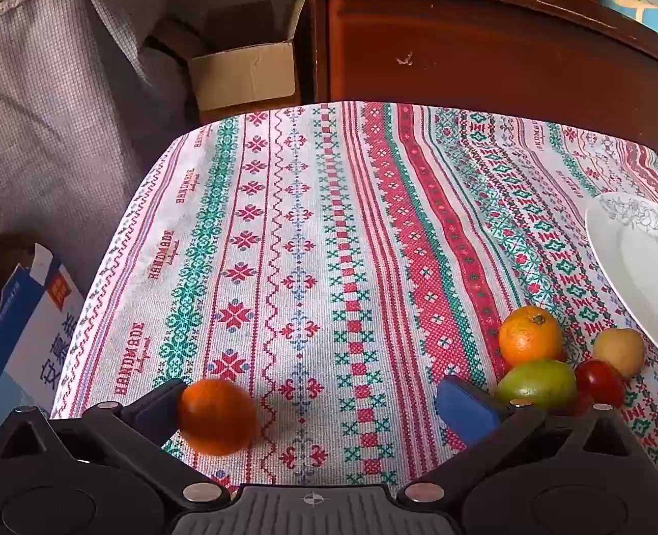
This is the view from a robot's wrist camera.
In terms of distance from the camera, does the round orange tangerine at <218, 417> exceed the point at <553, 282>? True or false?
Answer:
false
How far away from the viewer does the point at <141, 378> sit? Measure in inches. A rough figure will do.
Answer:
The camera sees the point at <141, 378> at a depth of 6 inches.
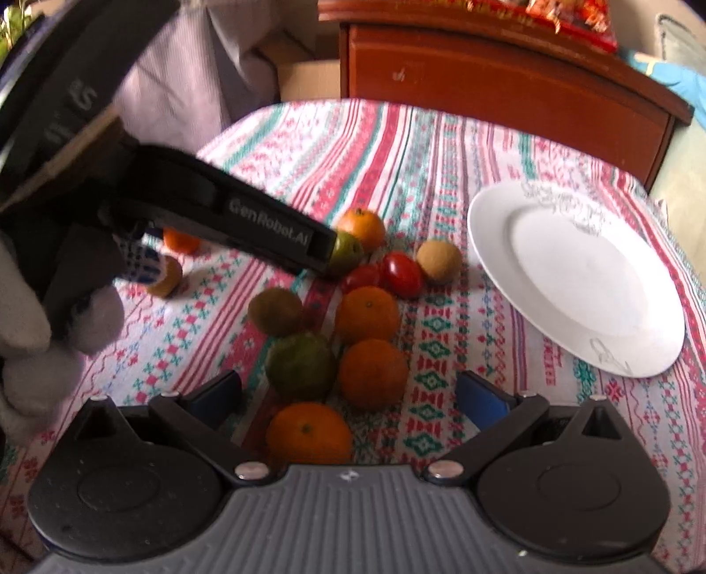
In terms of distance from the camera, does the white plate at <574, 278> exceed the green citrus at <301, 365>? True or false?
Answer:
true
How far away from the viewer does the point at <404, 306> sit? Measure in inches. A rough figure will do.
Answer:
The camera sees the point at <404, 306> at a depth of 8 inches.
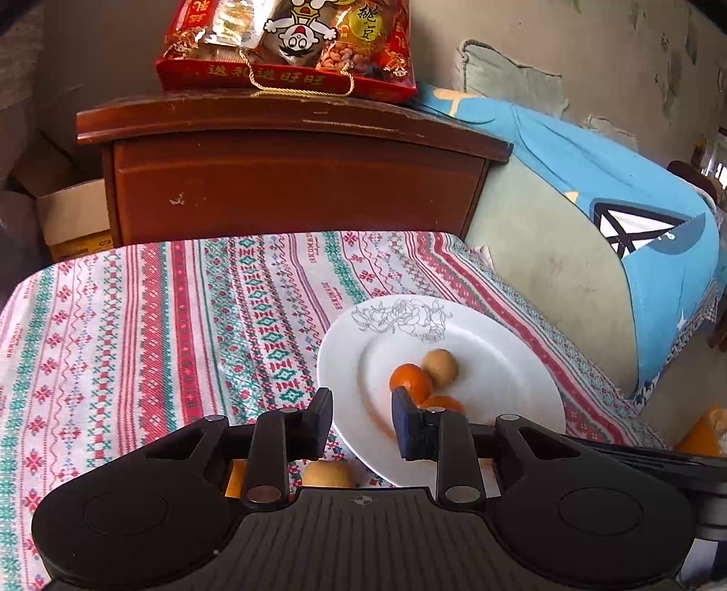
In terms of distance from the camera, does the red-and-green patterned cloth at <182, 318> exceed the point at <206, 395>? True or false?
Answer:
true
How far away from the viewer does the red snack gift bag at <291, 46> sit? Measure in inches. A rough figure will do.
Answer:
The camera sees the red snack gift bag at <291, 46> at a depth of 15 inches.
